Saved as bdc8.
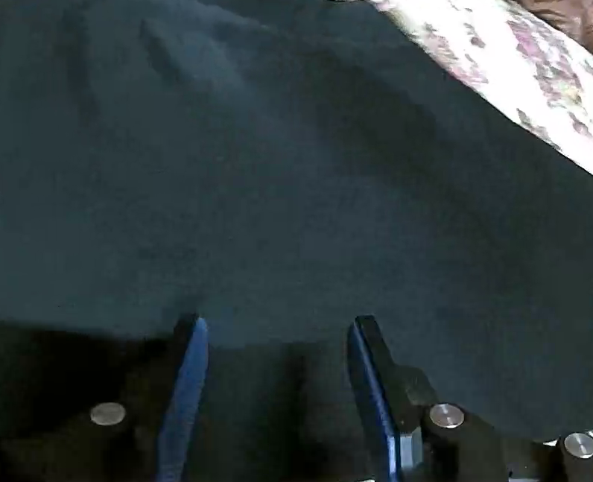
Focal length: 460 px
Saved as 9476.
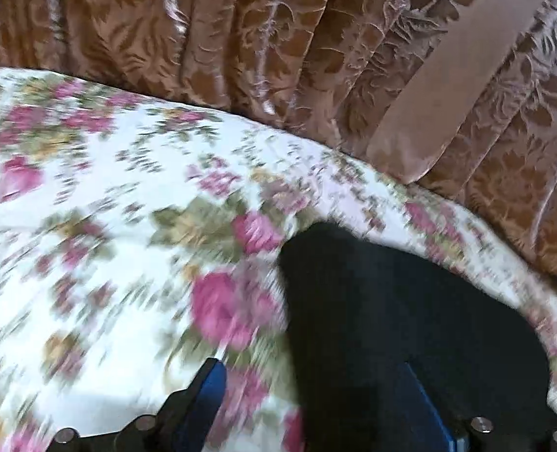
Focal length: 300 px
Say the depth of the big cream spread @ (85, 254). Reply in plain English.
19.7 cm, roughly.
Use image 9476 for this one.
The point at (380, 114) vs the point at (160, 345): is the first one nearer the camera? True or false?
false
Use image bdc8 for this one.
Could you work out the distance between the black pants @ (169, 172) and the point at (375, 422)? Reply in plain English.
Straight line: 12.0 cm.
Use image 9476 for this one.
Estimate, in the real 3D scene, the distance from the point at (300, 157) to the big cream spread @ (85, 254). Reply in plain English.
Around 30.3 cm.
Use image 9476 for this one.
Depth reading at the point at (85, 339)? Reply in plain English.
The camera is 15.8 cm from the point at (85, 339).
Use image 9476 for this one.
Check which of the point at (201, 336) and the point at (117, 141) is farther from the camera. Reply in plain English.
The point at (117, 141) lies farther out.
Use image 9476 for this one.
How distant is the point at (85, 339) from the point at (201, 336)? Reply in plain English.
Around 8.3 cm, point to point.
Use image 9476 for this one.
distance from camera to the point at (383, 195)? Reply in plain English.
I'd say 45.1 cm.
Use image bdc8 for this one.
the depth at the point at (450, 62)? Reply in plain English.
35.1 cm, roughly.
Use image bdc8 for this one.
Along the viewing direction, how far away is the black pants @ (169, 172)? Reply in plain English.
Depth: 16.6 cm.
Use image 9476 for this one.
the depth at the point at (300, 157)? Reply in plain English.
41.5 cm.
